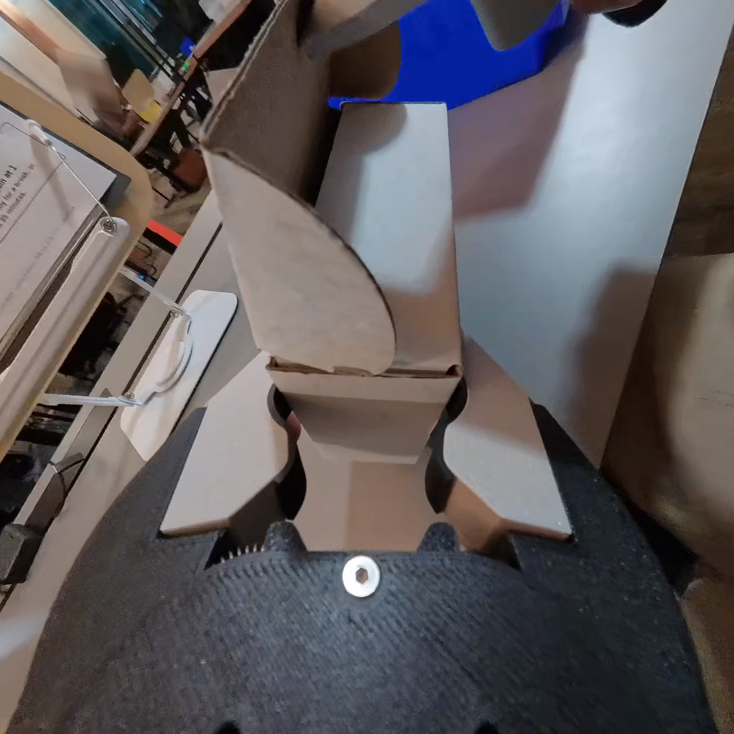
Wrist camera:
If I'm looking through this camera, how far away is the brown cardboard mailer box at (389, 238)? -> That's 9.2 centimetres.
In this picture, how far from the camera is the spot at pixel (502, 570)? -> 5.1 centimetres, roughly.
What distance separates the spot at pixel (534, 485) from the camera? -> It's about 6.9 centimetres away.
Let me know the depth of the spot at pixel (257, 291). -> Roughly 6.8 centimetres.
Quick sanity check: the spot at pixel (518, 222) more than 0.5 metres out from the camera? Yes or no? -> No.
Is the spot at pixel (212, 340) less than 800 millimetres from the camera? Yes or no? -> Yes.
